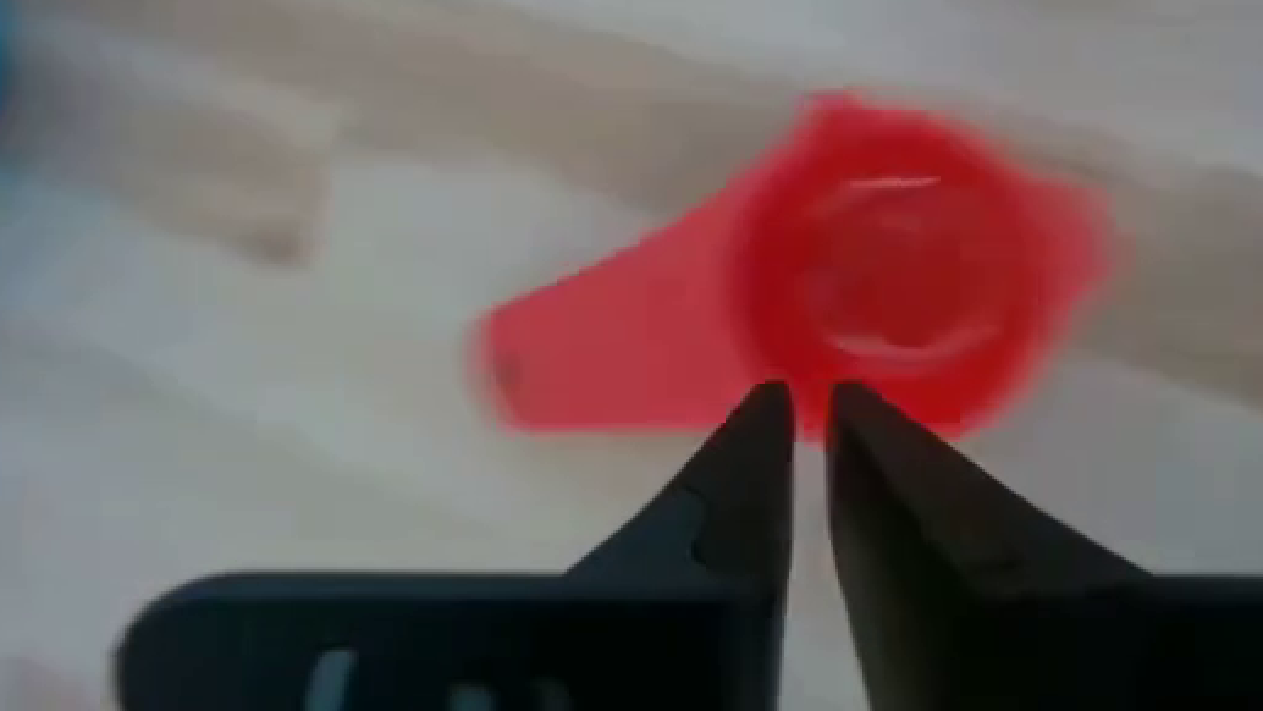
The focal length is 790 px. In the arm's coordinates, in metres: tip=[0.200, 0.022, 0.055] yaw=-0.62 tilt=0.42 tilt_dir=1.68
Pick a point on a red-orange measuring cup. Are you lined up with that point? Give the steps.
Red-orange measuring cup: at (885, 265)
Going straight down, the gripper lands at: (867, 356)
Offset right in the image: about 0.003 m
Offset up in the image: about 0.020 m
Image right, in the arm's axes = (cos(yaw), sin(yaw)) = (cos(-0.62), sin(-0.62)) = (0.814, -0.581)
Image up, in the arm's axes = (-sin(yaw), cos(yaw)) = (0.581, 0.814)
Move = offset right * image right + offset up * image up = 0.003 * (0.814, -0.581) + 0.020 * (0.581, 0.814) = (0.014, 0.015) m
Target = tip + move = (0.200, 0.022) + (0.014, 0.015) = (0.214, 0.037) m
Length of the move = sqrt(0.014^2 + 0.015^2) = 0.021 m
Lined up (within 0.02 m)? 0.021 >= 0.02, so no
